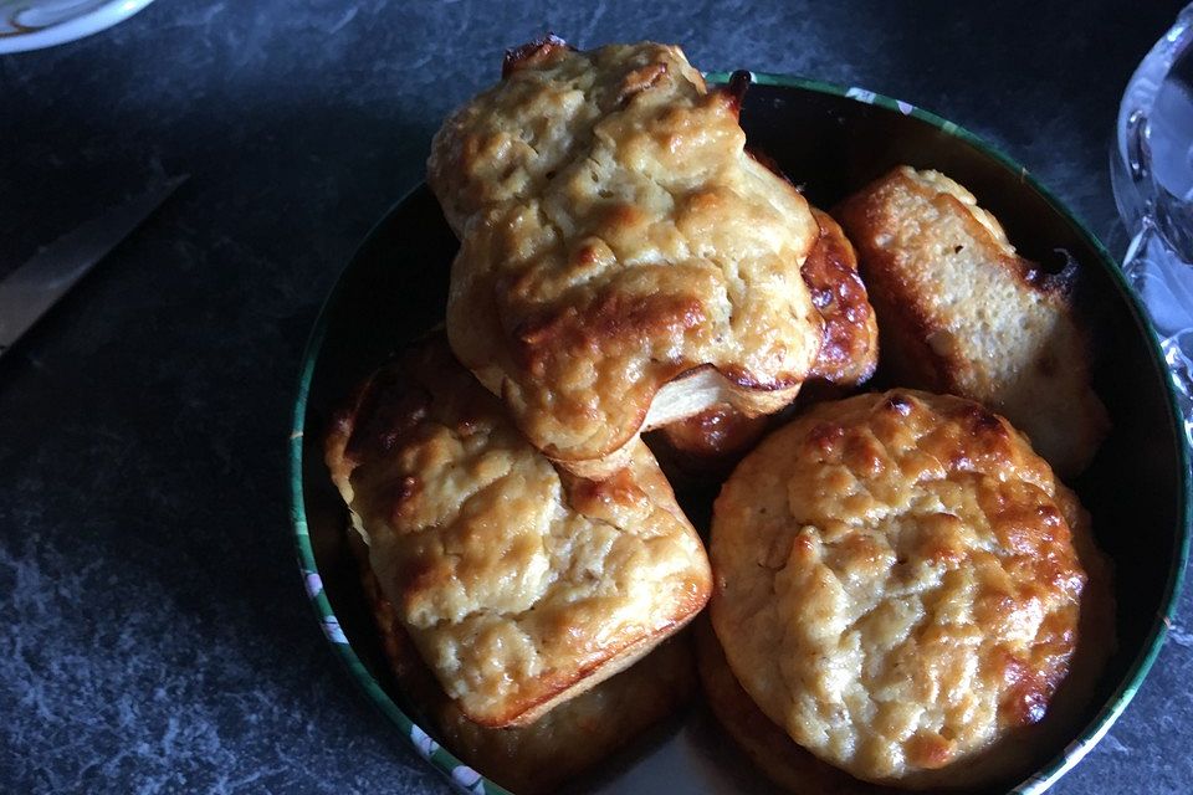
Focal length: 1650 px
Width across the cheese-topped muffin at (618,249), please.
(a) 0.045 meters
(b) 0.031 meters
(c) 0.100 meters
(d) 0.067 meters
d
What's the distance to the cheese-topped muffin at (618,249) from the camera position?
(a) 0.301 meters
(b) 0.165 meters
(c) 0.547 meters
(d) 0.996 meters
a
